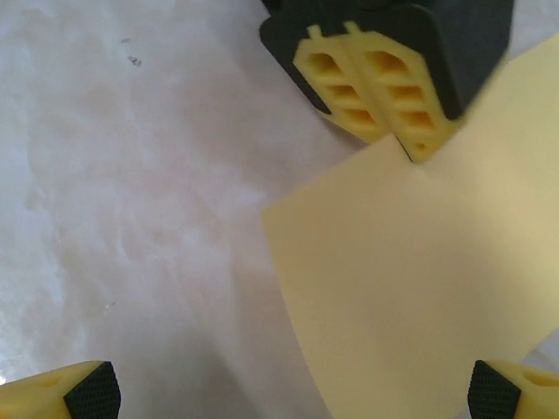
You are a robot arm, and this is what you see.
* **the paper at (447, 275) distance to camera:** 154 millimeters.
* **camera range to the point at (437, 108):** 106 millimeters.
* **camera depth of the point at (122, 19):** 168 millimeters.
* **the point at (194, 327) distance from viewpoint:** 135 millimeters.
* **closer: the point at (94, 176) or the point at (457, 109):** The point at (457, 109).
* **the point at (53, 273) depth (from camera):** 133 millimeters.
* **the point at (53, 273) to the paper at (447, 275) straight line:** 140 millimeters.
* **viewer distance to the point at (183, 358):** 131 millimeters.
